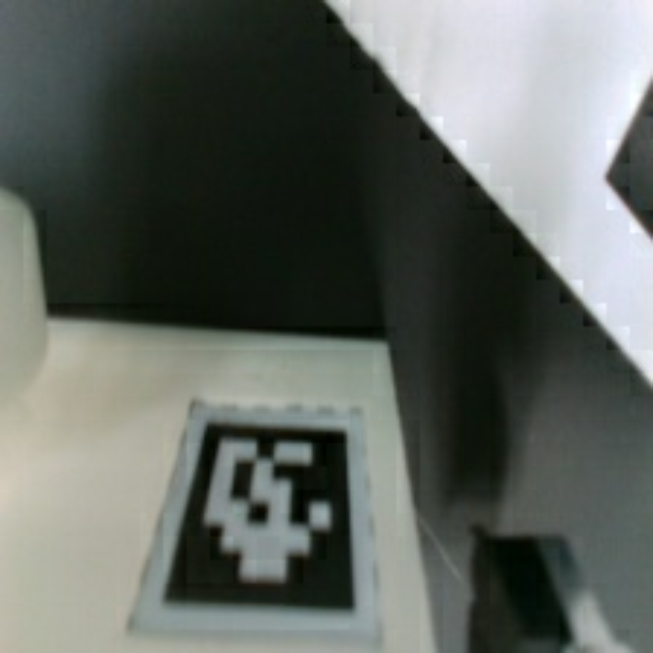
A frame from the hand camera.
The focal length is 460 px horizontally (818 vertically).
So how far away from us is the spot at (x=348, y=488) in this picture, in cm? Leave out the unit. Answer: 6.3
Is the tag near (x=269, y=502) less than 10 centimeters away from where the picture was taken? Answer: Yep
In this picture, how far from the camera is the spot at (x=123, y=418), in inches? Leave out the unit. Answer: 2.7
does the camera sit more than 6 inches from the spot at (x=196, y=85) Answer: Nope
